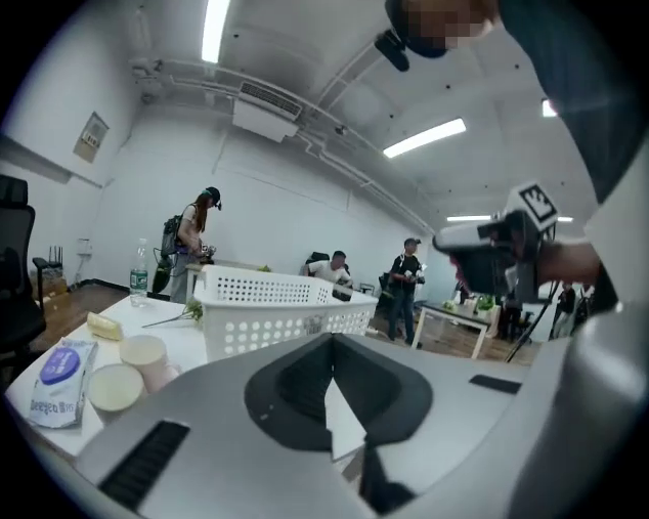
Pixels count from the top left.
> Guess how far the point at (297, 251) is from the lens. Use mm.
2800 mm
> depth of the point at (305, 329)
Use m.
0.226 m
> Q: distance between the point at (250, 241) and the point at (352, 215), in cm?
223.0 cm
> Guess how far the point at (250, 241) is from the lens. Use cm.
235.9 cm
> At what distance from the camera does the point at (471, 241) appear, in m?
0.156 m
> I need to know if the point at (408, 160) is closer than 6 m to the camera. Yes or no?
Yes
